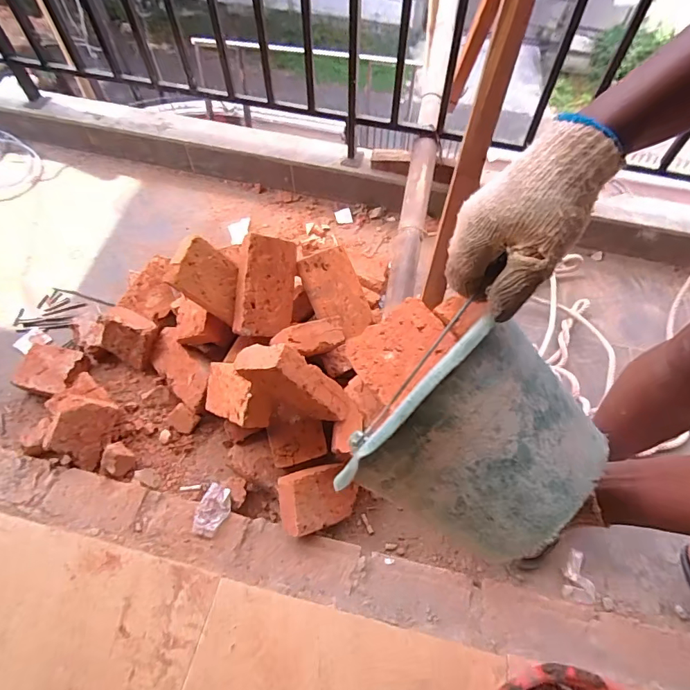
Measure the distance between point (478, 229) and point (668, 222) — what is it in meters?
1.18

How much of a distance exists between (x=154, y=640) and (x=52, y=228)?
1.07 m

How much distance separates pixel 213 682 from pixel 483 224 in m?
0.78

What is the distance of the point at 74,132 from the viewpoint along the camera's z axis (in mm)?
1329

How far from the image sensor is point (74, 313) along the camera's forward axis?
3.558ft

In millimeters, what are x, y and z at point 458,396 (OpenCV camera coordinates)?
(91, 41, 344)

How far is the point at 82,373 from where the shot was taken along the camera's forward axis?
962mm

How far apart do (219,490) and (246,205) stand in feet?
2.75

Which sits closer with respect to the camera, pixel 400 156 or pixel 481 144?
pixel 481 144

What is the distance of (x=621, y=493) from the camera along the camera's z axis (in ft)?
1.32

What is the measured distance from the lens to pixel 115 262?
1.16m

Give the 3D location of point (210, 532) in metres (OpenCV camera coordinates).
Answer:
(-0.243, 0.341, 0.798)

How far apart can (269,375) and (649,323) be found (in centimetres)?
101.5

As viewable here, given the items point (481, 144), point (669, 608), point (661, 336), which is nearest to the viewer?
point (481, 144)

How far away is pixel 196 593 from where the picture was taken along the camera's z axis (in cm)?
74.8

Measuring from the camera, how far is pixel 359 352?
17.57 inches

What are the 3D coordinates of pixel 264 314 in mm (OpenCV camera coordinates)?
(-161, -63, 877)

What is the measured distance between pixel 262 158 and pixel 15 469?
96.9 centimetres

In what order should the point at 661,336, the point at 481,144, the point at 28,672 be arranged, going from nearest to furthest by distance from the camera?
1. the point at 481,144
2. the point at 28,672
3. the point at 661,336

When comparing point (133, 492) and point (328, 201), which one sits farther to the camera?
point (328, 201)

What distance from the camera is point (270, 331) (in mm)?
885

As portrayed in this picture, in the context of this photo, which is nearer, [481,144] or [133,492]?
[481,144]

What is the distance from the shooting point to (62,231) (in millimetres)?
1219
